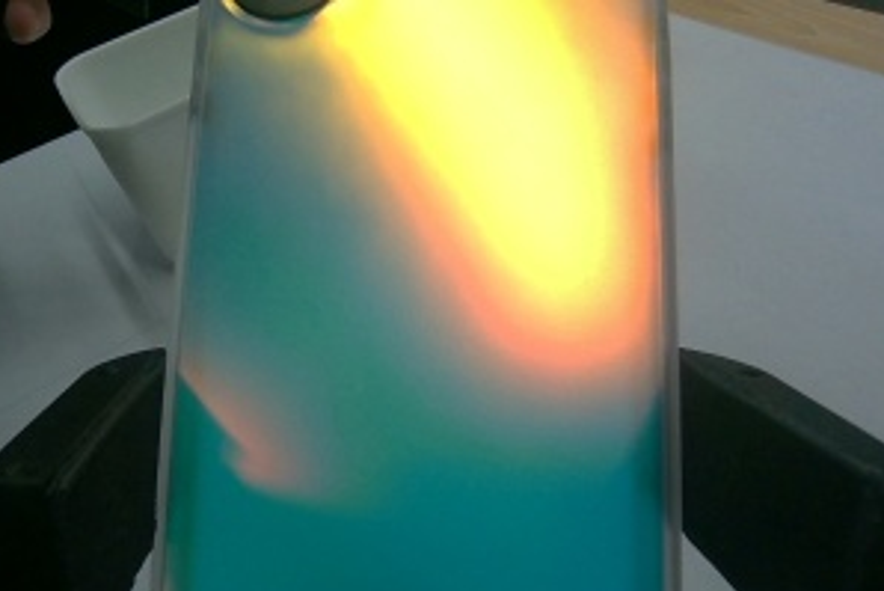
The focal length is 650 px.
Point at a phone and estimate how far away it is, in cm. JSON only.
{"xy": [419, 533], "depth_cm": 8.0}
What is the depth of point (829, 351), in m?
0.249
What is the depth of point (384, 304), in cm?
8.2
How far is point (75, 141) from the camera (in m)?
0.495
